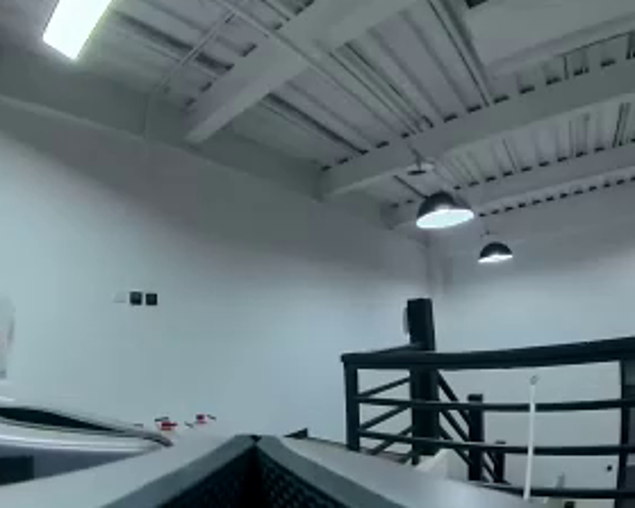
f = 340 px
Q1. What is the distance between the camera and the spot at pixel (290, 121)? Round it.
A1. approximately 312 cm

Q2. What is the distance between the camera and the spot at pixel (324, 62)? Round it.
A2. approximately 248 cm

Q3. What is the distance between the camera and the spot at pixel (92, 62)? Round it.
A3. approximately 200 cm

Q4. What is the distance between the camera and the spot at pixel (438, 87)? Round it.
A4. approximately 289 cm

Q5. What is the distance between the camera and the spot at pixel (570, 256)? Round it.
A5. approximately 557 cm

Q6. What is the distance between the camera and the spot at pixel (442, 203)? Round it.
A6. approximately 291 cm

